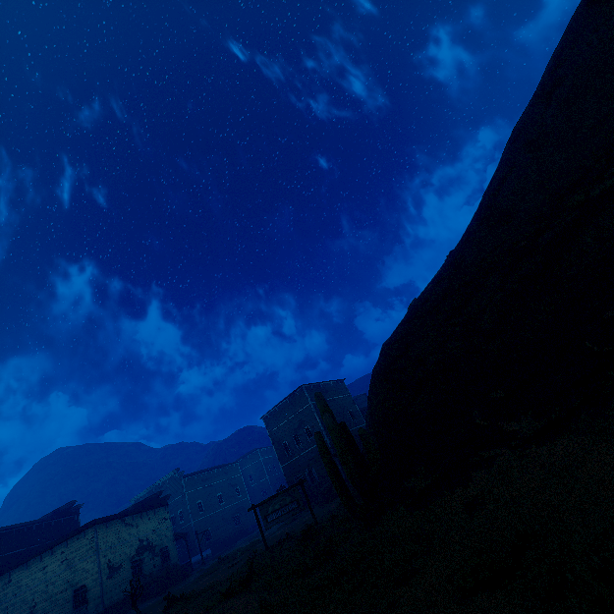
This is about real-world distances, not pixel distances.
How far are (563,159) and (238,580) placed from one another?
18.5 metres

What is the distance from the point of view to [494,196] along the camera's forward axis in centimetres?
1331

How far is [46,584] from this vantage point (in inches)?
1050

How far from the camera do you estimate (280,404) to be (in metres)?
37.4

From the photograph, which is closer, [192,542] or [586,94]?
[586,94]

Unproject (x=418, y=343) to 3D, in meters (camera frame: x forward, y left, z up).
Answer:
(12.49, -4.47, -1.45)

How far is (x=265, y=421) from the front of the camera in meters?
38.7

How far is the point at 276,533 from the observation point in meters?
23.5

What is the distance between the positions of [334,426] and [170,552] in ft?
118

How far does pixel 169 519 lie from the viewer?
35.7 m

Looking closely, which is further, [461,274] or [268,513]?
[268,513]

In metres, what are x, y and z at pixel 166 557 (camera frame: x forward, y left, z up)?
(34.20, 15.24, -27.29)

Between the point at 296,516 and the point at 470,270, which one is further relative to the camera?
the point at 296,516

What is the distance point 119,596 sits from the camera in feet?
86.7

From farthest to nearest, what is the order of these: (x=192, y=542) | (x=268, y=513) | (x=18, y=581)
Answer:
(x=192, y=542) → (x=18, y=581) → (x=268, y=513)

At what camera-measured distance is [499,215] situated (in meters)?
12.7

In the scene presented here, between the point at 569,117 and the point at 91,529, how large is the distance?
138 feet

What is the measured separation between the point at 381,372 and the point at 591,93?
1250 cm

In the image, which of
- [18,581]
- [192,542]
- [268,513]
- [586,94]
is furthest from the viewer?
[192,542]

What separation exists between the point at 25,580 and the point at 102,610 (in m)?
8.71

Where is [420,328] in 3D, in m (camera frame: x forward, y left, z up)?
(13.02, -4.74, -0.90)

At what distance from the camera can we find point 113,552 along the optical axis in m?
27.9

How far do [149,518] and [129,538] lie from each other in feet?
11.1
